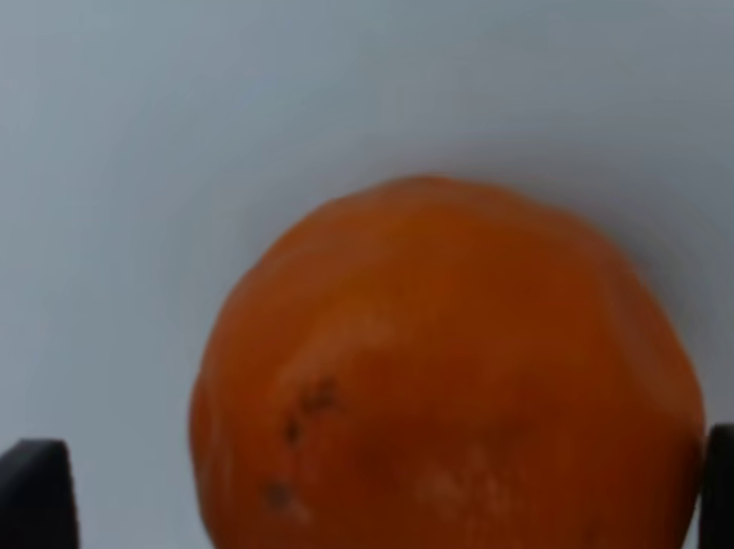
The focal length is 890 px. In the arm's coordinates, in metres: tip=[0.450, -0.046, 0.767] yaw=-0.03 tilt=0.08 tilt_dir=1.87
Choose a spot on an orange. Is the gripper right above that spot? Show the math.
Orange: at (447, 396)
Spot straight below the gripper: (389, 481)
Offset right in the picture ≈ 0.006 m
Offset up in the picture ≈ 0.019 m
Picture right, in the arm's axes = (cos(yaw), sin(yaw)) = (cos(-0.03), sin(-0.03)) = (1.000, -0.030)
Picture up, in the arm's axes = (-sin(yaw), cos(yaw)) = (0.030, 1.000)
Move = offset right · picture right + offset up · picture up = 0.006 · (1.000, -0.030) + 0.019 · (0.030, 1.000) = (0.007, 0.019) m
New position = tip + move = (0.450, -0.046) + (0.007, 0.019) = (0.457, -0.027) m
Distance to move = √(0.007² + 0.019²) = 0.02025 m
Lined up (within 0.02 m)? 0.02025 ≥ 0.02, so no
